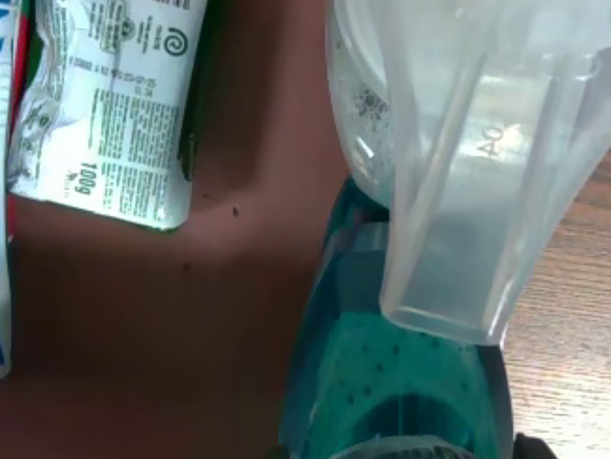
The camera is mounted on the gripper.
Kindly provide the distance between the green-and-white barcoded packet at column 113, row 78 and pixel column 516, row 239. Use mm. Reply in plain English.
The direct distance between the green-and-white barcoded packet at column 113, row 78 and pixel column 516, row 239 works out to 160 mm.

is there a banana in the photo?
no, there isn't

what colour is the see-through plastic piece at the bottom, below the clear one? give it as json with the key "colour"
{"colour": "teal"}

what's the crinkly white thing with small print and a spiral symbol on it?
it's a packet, lying with its printed label facing up.

